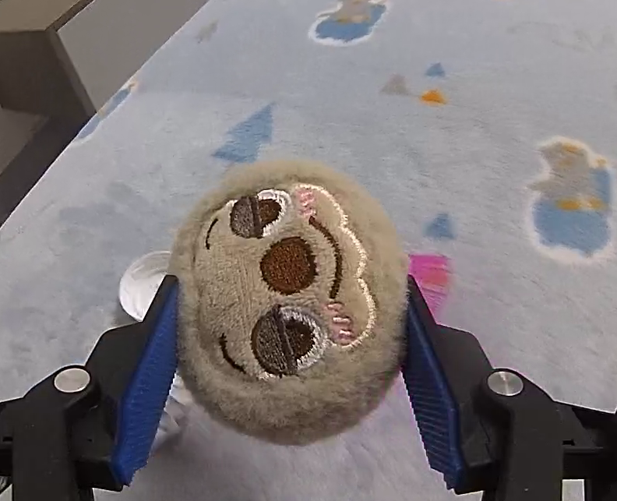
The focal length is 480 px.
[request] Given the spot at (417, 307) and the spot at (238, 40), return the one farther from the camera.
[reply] the spot at (238, 40)
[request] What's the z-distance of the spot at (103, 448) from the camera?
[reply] approximately 6.9 centimetres
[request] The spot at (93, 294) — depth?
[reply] approximately 24.7 centimetres
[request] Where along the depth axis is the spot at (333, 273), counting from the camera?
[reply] approximately 11.3 centimetres
